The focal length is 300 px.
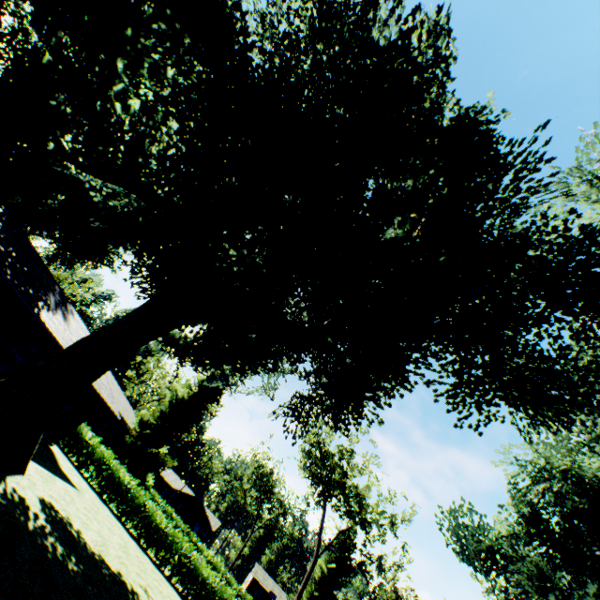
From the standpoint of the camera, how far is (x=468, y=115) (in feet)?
50.6

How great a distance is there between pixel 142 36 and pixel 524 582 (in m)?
30.8

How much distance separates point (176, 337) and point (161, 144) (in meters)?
12.4

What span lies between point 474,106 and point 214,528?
80339 millimetres

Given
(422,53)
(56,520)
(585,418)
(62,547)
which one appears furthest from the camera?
(585,418)

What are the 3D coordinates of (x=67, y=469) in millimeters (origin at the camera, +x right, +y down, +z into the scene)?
(-13958, 10180, 18047)

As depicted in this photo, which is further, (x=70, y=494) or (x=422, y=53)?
(x=70, y=494)

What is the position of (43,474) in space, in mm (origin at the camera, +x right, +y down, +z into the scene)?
(-11084, 7558, 12969)

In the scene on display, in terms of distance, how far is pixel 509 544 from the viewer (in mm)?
19328

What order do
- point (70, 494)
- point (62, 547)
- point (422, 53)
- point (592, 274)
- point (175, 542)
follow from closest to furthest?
point (62, 547)
point (592, 274)
point (422, 53)
point (70, 494)
point (175, 542)

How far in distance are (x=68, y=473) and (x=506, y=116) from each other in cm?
3087

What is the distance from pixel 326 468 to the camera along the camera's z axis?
121 ft

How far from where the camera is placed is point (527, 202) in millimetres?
12852

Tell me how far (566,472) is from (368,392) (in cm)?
1225

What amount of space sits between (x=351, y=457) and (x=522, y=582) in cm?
1768

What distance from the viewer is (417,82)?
48.8 feet

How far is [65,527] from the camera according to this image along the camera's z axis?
10414 millimetres

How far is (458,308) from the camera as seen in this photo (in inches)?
557

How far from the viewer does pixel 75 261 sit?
34625 millimetres

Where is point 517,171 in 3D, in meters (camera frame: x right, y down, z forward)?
(8.17, -4.85, 11.29)

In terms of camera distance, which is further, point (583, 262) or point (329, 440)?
point (329, 440)

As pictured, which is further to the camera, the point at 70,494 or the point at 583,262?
the point at 70,494

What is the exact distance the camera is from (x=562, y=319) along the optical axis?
11.7 metres
